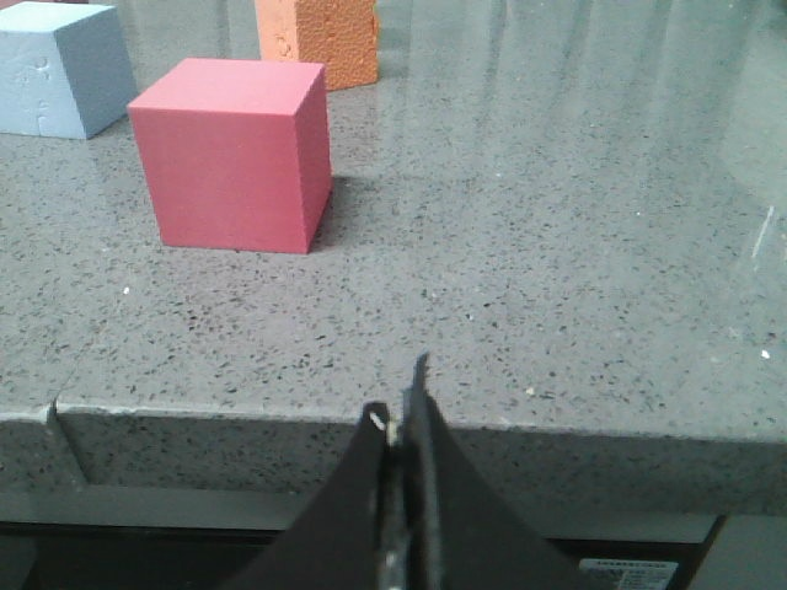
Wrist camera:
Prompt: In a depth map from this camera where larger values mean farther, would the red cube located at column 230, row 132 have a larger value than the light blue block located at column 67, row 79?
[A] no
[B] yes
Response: [A] no

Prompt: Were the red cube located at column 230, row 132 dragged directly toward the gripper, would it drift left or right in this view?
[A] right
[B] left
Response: [A] right

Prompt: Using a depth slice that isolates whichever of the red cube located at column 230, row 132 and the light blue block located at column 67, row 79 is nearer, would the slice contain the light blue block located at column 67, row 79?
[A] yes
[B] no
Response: [B] no

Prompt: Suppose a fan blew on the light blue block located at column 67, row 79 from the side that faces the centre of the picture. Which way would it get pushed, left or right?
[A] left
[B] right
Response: [A] left

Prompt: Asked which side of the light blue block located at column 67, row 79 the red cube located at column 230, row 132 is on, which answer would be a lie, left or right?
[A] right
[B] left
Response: [B] left

